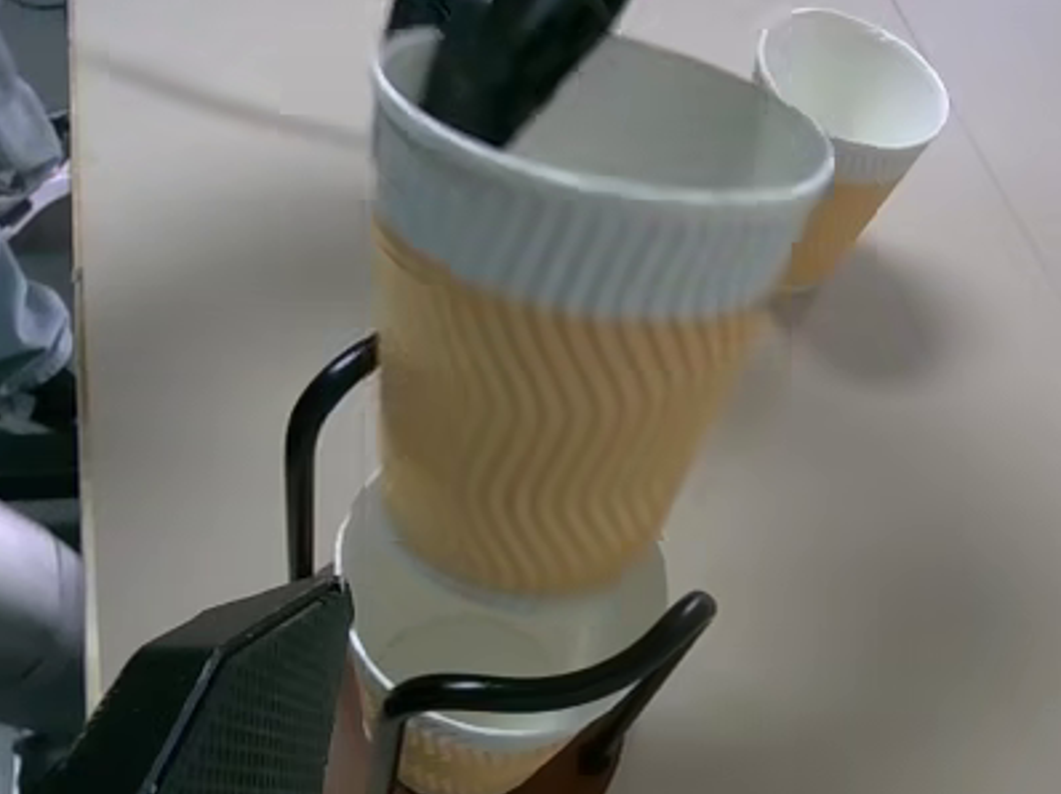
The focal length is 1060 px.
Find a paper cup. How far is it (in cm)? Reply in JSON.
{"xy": [577, 278], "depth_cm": 13.9}
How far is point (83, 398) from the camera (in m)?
0.34
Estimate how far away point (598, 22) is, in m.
0.17
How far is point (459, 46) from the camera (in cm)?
16.4
